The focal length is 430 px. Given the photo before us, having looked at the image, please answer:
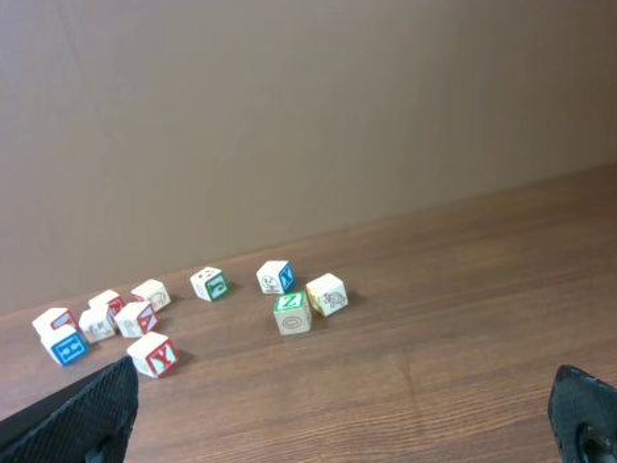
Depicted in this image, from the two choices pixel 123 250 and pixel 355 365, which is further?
pixel 123 250

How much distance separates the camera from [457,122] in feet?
1.932

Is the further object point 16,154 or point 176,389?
point 16,154

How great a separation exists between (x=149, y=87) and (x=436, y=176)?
0.410m

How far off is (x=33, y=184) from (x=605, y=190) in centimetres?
77.9

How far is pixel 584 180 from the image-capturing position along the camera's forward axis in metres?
0.585

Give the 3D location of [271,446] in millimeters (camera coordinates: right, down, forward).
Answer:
(-27, 160, 319)

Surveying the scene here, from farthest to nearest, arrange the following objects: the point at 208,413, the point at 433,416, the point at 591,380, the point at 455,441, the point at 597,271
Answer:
the point at 597,271, the point at 208,413, the point at 433,416, the point at 455,441, the point at 591,380

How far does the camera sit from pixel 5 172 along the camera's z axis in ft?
1.977

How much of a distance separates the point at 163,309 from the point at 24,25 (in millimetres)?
378

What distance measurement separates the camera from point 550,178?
62.4cm

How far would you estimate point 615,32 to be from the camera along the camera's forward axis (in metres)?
0.544

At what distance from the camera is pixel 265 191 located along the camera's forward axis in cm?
62.1

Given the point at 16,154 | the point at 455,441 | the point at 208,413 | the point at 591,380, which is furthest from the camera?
the point at 16,154

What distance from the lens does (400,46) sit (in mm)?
549

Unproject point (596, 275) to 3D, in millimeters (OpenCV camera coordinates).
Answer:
(282, 43, 393)

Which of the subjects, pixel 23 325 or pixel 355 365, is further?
pixel 23 325

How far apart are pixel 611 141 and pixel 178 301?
2.185ft

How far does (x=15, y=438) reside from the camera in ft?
0.215

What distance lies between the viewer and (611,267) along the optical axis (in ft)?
1.306

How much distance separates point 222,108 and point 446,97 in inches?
12.00

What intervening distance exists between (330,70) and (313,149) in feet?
0.352

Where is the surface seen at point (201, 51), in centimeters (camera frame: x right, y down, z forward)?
(-13.3, -22.7, 54.8)
